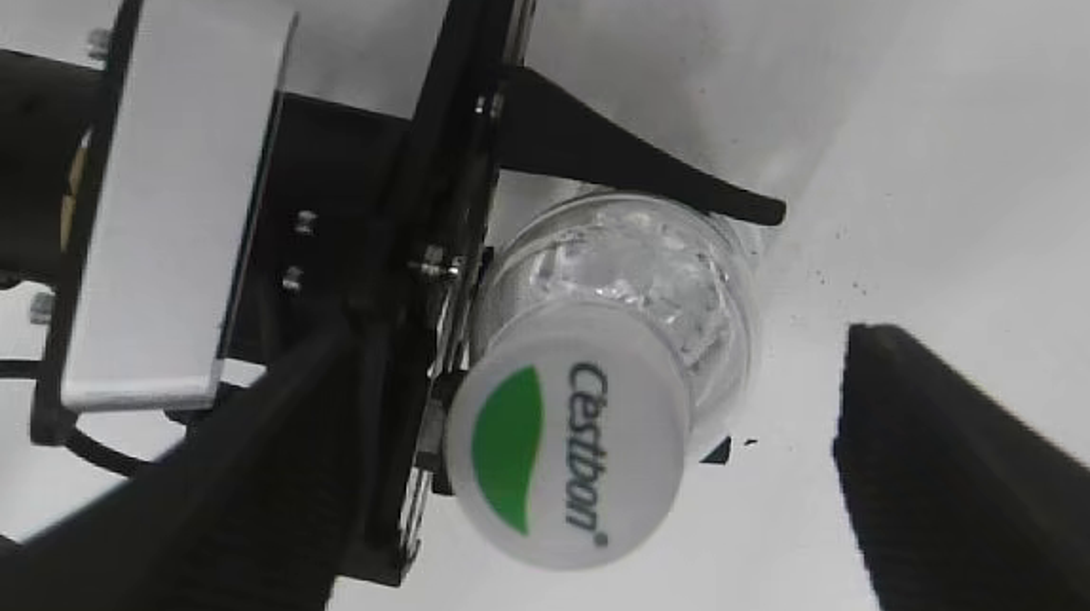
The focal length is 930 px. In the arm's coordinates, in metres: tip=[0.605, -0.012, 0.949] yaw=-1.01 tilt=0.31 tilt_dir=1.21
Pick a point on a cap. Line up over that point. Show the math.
Cap: pixel (566, 450)
Spot straight below the gripper: (603, 399)
Offset right in the picture ≈ -0.003 m
Offset up in the picture ≈ -0.003 m
Picture right, in the arm's axes = (cos(yaw), sin(yaw)) = (cos(-1.01), sin(-1.01)) = (0.532, -0.847)
Picture up, in the arm's axes = (-sin(yaw), cos(yaw)) = (0.847, 0.532)
Move = offset right × picture right + offset up × picture up = -0.003 × (0.532, -0.847) + (-0.003) × (0.847, 0.532) = (-0.004, 0.001) m
New position = tip + move = (0.605, -0.012) + (-0.004, 0.001) = (0.601, -0.011) m
Length of the move = √((-0.004)² + 0.001²) = 0.004 m
Lined up before the move (within 0.02 m)? 0.004 < 0.02, so yes
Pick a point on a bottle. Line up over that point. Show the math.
Bottle: pixel (637, 287)
Spot straight below the gripper: (603, 399)
Offset right in the picture ≈ -0.005 m (measured in the arm's xy plane; from this camera angle, the point appears right of the landing spot)
Offset up in the picture ≈ -0.005 m (measured in the arm's xy plane; from this camera angle, the point appears above the landing spot)
Picture right, in the arm's axes = (cos(yaw), sin(yaw)) = (cos(-1.01), sin(-1.01)) = (0.532, -0.847)
Picture up, in the arm's axes = (-sin(yaw), cos(yaw)) = (0.847, 0.532)
Move = offset right × picture right + offset up × picture up = -0.005 × (0.532, -0.847) + (-0.005) × (0.847, 0.532) = (-0.007, 0.002) m
New position = tip + move = (0.605, -0.012) + (-0.007, 0.002) = (0.598, -0.010) m
Length of the move = √((-0.007)² + 0.002²) = 0.007 m
Lined up before the move (within 0.02 m)? 0.007 < 0.02, so yes
